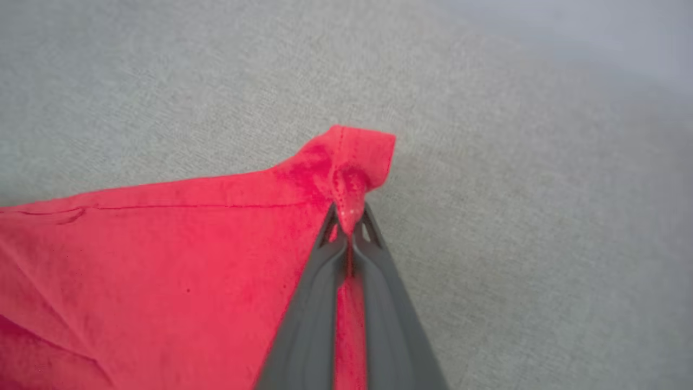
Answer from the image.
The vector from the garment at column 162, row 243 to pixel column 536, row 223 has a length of 26 centimeters.
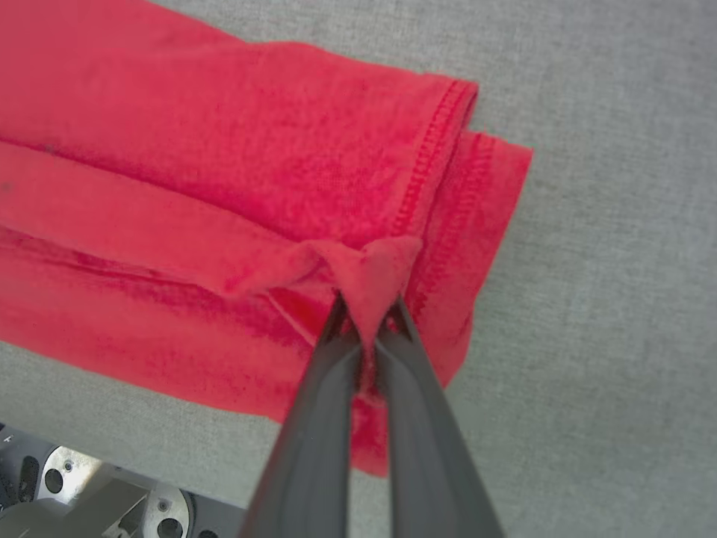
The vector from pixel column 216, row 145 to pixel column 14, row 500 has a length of 55 centimeters.
